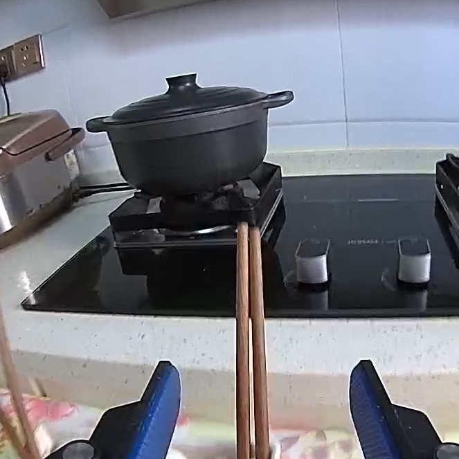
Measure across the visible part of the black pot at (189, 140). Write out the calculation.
Real size ≈ 23.0 cm
Opposite edges: (120, 173), (272, 93)
Apparent size = √((272 − 120)² + (173 − 93)²) = 172 px
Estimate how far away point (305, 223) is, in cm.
58.2
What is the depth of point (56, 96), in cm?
87.1
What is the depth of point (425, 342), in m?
0.336
